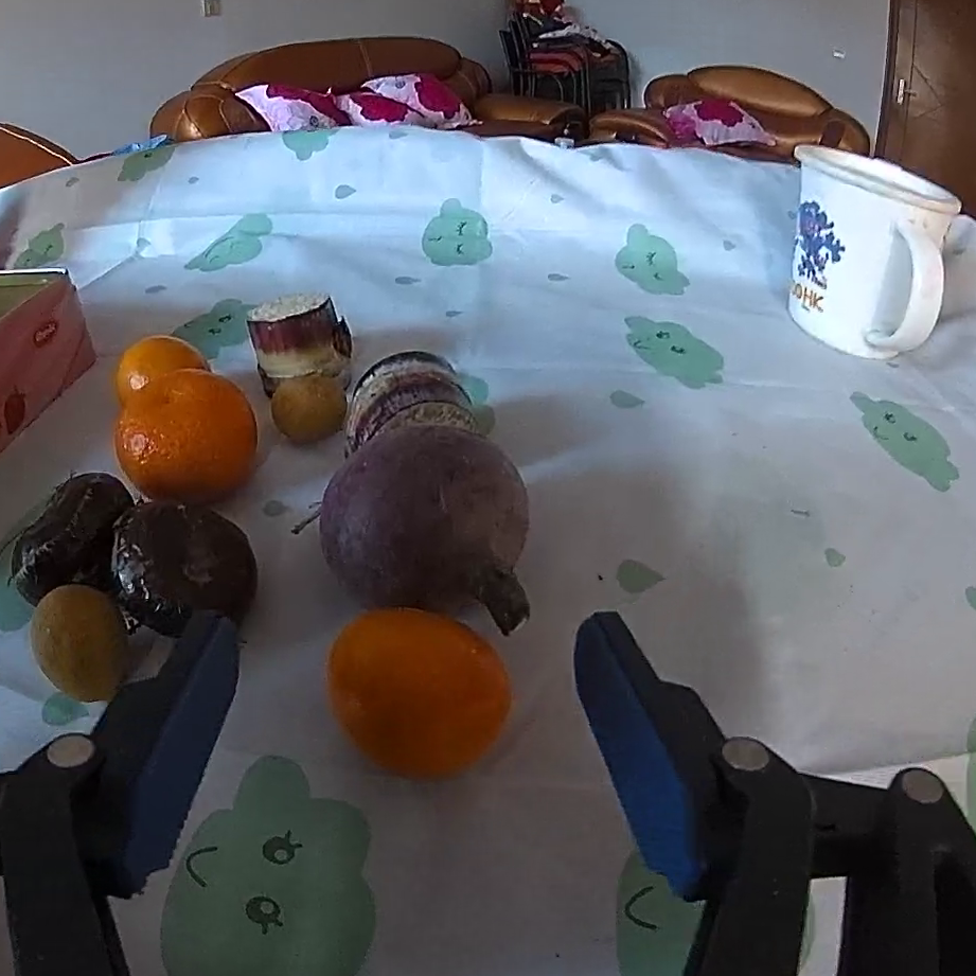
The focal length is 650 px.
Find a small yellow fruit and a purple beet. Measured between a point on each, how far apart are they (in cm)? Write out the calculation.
Small yellow fruit: pixel (80, 639), depth ≈ 13.9 cm
Purple beet: pixel (427, 510), depth ≈ 13.9 cm
Offset in the image plane ≈ 8.9 cm
Depth offset = 13.9 − 13.9 = 0.0 cm
Total distance = √(offset in the image plane² + depth offset²) = √(8.9² + 0.0²) = 8.9 cm
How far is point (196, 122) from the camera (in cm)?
224.7
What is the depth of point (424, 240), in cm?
39.3
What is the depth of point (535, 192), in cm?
38.8
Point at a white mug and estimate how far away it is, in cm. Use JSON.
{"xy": [869, 223], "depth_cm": 23.8}
